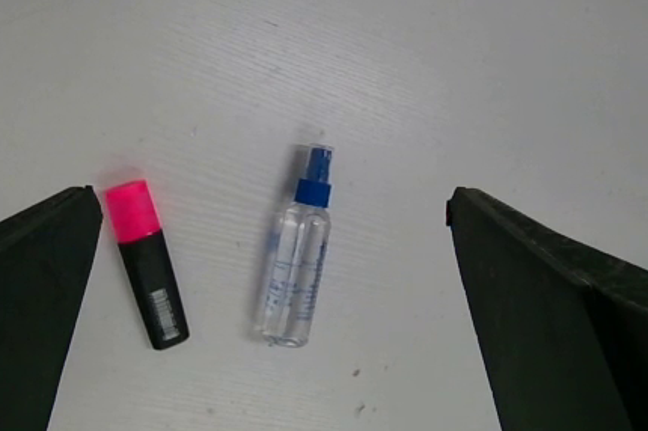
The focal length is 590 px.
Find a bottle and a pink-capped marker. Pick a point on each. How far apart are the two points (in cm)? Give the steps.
Bottle: pixel (297, 246), depth ~ 38.6 cm
Pink-capped marker: pixel (143, 247), depth ~ 35.4 cm
Offset in the image plane ~ 9.3 cm
Depth offset = 38.6 - 35.4 = 3.2 cm
Distance = sqrt(offset in the image plane**2 + depth offset**2) = sqrt(9.3**2 + 3.2**2) = 9.8 cm
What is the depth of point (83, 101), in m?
0.355
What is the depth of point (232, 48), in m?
0.387
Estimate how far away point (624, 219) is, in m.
0.512
